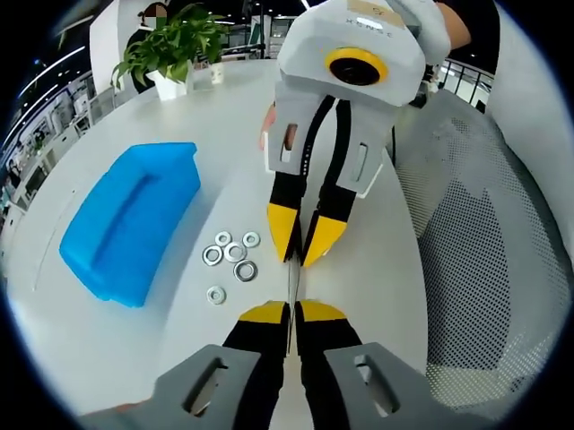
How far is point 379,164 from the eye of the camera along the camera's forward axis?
0.376ft

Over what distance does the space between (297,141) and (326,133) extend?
20.9cm

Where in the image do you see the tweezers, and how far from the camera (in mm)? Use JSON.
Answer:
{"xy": [293, 285], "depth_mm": 141}

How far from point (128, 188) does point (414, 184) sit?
0.400 m

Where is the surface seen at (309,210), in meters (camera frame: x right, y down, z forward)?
(0.019, -0.006, 0.189)

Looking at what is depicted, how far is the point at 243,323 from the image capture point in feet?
0.257

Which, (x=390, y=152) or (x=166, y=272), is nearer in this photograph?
(x=166, y=272)

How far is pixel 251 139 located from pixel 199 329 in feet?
0.840

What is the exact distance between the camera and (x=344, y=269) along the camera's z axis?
15.1 centimetres

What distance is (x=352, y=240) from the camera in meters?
0.169

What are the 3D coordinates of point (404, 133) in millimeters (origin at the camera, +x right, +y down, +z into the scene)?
(197, -143, 266)

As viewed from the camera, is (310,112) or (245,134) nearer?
(310,112)

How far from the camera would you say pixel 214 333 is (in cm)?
11.2

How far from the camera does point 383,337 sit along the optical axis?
0.114 meters

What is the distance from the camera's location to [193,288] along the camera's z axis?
5.18 inches

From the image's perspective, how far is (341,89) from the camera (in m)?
0.091

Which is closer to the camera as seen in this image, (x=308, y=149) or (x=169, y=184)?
(x=308, y=149)

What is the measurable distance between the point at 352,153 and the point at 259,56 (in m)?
2.394
